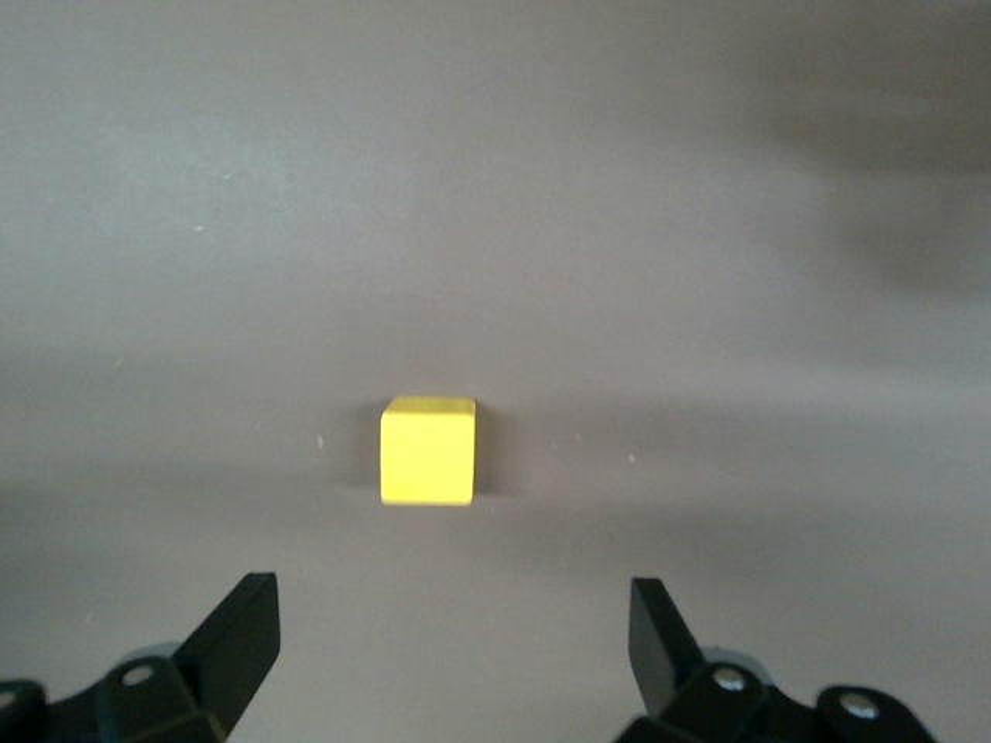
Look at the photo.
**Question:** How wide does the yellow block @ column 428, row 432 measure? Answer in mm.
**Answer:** 48 millimeters

